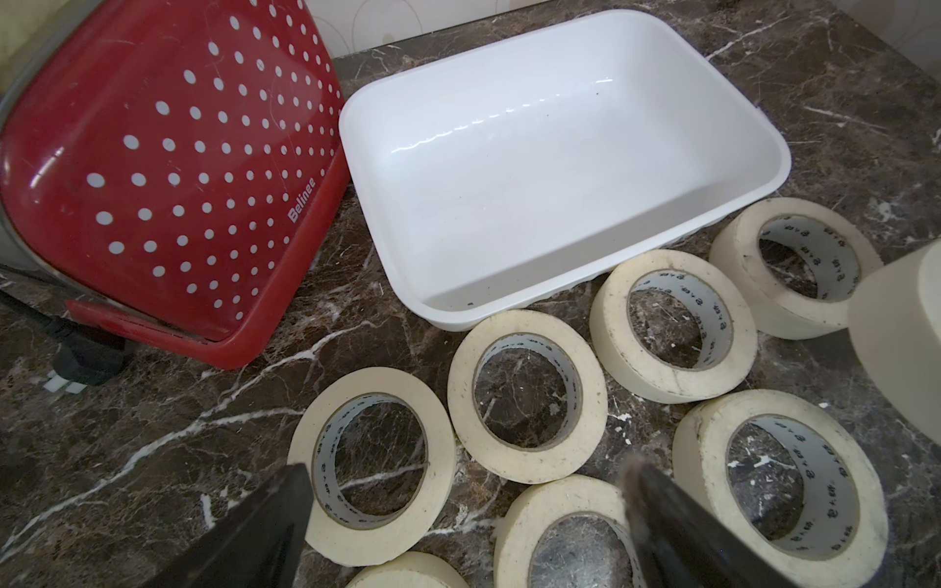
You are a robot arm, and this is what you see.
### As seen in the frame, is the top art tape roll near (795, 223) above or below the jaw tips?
above

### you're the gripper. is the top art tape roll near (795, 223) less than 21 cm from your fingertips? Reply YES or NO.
NO

